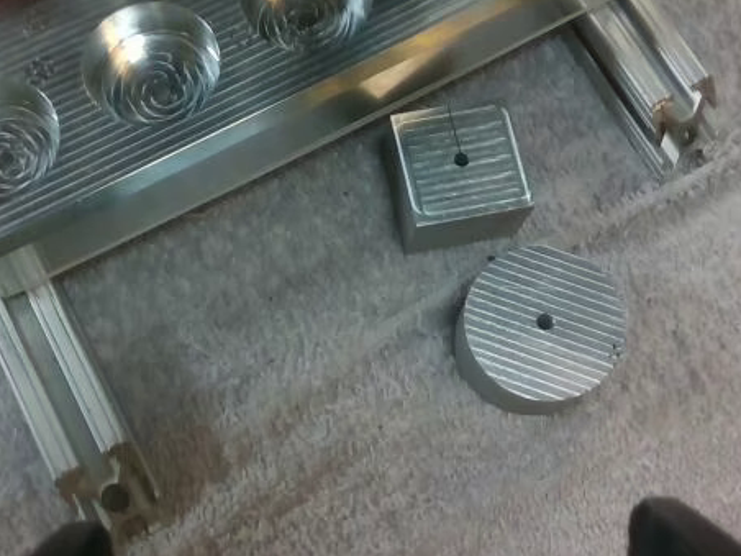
Suppose the planner mirrors the frame horizontally. Which side, left or right, holds the round grey disc?
[A] right [B] left
Answer: [B] left
Sorting by position in the frame with the highest in the image listed first, which of the grey square block at (459, 179) or the round grey disc comes first?
[A] the grey square block [B] the round grey disc
Answer: [A] the grey square block
